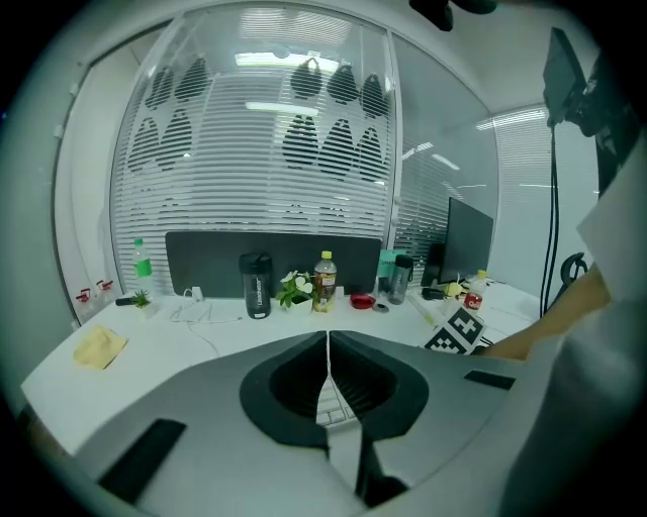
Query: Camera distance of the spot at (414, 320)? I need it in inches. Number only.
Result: 18.4
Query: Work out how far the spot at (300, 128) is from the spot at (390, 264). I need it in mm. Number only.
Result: 652
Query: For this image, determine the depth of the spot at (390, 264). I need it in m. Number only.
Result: 0.617
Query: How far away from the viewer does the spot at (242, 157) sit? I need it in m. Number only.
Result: 0.441
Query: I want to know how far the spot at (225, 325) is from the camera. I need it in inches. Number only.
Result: 14.5
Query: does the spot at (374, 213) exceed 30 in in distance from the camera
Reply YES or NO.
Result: NO.
